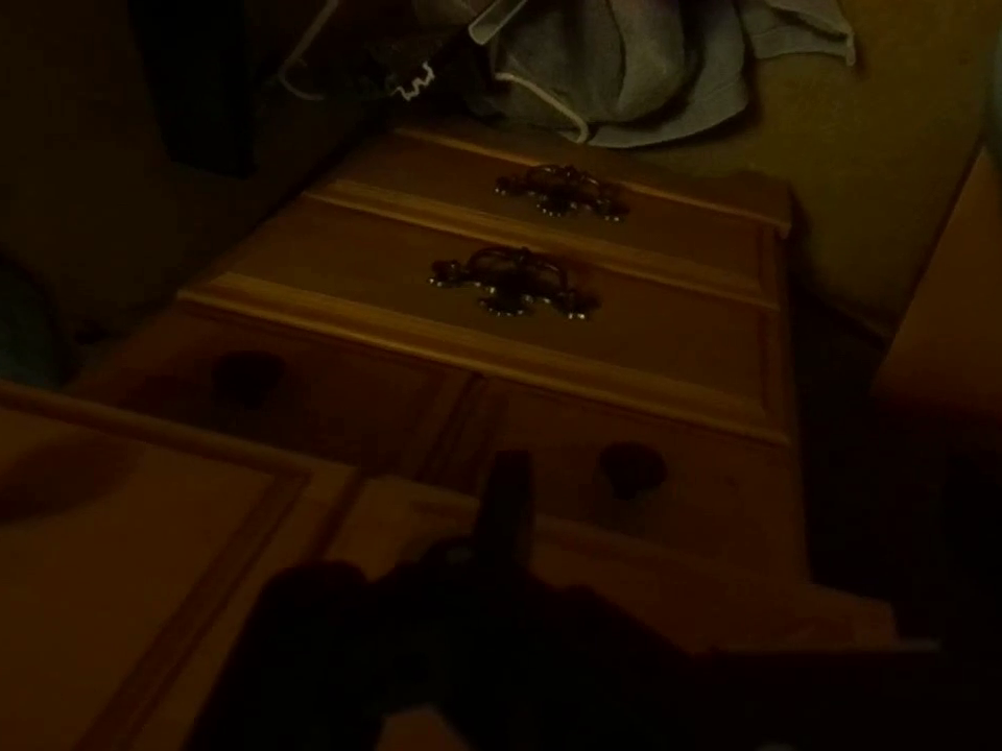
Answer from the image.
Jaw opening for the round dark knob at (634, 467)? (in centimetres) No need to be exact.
That'd be about 3 cm.

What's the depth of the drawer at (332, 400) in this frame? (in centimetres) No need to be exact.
38 cm or so.

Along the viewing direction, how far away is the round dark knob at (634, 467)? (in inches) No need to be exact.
The depth is 14 in.

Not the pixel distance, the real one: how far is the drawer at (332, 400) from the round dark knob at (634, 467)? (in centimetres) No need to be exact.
roughly 16 cm

